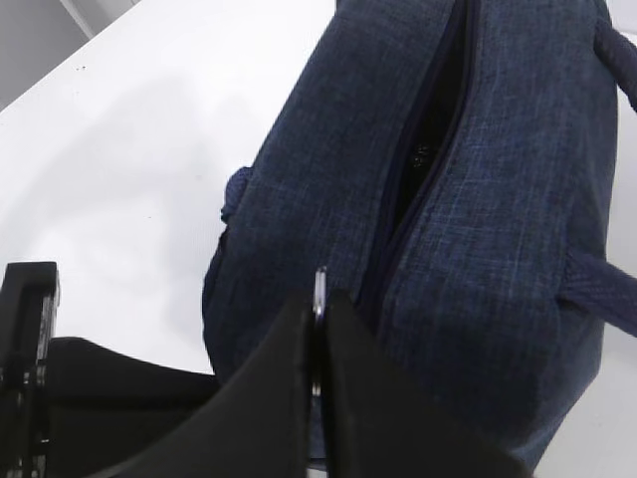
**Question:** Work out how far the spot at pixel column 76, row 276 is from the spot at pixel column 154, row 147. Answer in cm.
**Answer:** Going straight from the spot at pixel column 76, row 276 to the spot at pixel column 154, row 147 covers 16 centimeters.

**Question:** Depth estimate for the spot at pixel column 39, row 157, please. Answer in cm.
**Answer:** Along the camera's viewing axis, the spot at pixel column 39, row 157 is 57 centimeters out.

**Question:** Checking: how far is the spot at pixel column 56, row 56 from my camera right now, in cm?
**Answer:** From where the picture was taken, the spot at pixel column 56, row 56 is about 140 centimeters away.

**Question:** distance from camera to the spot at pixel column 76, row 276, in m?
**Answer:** From the viewpoint of this photo, the spot at pixel column 76, row 276 is 0.46 meters away.

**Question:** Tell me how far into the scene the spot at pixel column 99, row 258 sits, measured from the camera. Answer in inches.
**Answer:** From where the picture was taken, the spot at pixel column 99, row 258 is about 18 inches away.

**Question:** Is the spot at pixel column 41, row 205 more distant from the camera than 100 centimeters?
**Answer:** Nope

